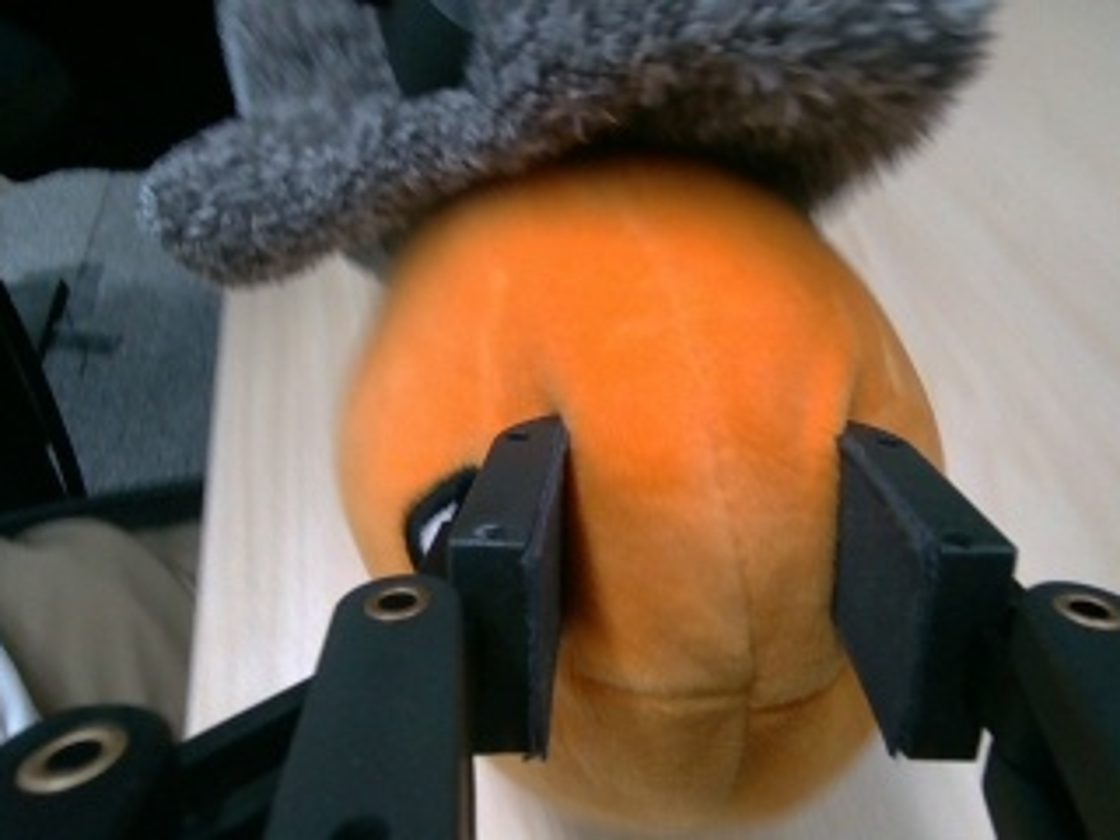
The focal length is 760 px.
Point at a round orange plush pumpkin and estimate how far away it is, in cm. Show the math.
Position in the image: (621, 295)
Opposite edges: (552, 794), (705, 165)
Size in pixels = √((705 − 552)² + (794 − 165)²) = 647 px
Physical size ≈ 8.8 cm
Distance = focal length × physical size ÷ size in pixels = 760 × 8.8 ÷ 647 = 10.3 cm
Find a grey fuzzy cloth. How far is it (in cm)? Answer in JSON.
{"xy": [792, 89], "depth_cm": 10.3}
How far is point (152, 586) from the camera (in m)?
0.292
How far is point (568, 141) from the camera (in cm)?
11.8
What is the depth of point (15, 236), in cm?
134.6
